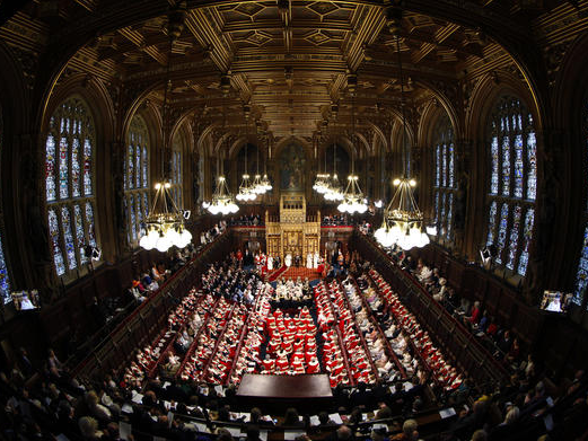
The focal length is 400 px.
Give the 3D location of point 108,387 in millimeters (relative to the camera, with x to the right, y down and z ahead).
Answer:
(-4099, 3703, 8884)

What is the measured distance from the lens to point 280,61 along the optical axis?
11.4m

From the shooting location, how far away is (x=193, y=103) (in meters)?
17.1

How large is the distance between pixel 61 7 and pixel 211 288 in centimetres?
1381

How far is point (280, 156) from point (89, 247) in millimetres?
23087

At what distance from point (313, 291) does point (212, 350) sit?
29.0ft

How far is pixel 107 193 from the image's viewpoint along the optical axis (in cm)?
1390

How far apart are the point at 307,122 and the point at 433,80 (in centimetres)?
1454

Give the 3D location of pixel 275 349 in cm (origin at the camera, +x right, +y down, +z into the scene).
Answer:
(-66, 477, 1476)

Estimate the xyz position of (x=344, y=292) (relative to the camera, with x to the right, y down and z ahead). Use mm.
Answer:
(2513, 3566, 19592)

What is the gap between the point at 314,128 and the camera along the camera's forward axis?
29517mm

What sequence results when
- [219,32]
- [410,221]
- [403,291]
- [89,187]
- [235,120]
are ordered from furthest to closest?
[235,120]
[403,291]
[89,187]
[219,32]
[410,221]

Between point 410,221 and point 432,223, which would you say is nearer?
point 410,221

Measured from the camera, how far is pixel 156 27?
924 centimetres

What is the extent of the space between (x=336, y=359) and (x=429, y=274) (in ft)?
17.8

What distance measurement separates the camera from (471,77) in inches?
481

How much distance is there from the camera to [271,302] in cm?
1970

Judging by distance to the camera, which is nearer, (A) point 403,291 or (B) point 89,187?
(B) point 89,187

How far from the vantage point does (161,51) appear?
1142 centimetres

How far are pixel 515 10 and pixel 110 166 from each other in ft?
41.3

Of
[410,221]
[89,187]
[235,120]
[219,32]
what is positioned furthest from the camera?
[235,120]

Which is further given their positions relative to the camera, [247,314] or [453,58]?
[247,314]

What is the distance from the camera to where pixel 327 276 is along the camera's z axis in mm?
23382
